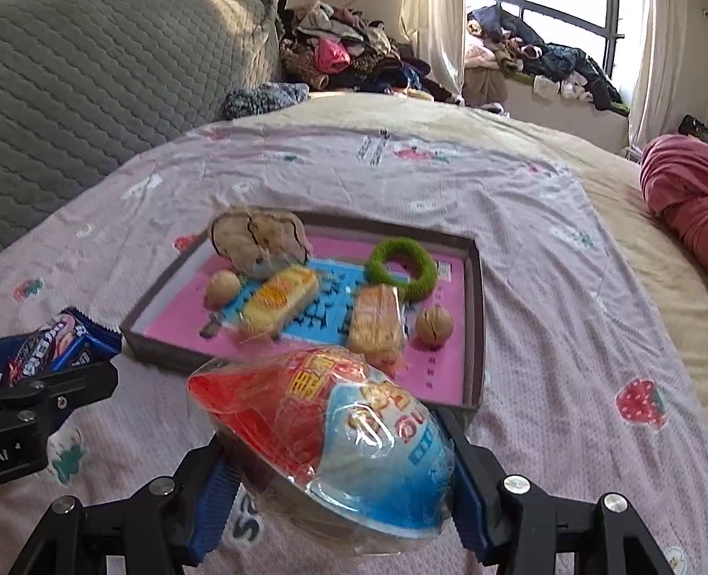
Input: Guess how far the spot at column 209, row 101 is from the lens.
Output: 1.035 meters
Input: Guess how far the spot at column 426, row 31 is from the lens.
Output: 1.910 meters
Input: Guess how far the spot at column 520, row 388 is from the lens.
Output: 0.267 meters
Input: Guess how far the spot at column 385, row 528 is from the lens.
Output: 0.067 meters
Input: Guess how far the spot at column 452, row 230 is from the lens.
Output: 0.444 meters
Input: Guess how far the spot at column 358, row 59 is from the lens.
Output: 1.573 meters
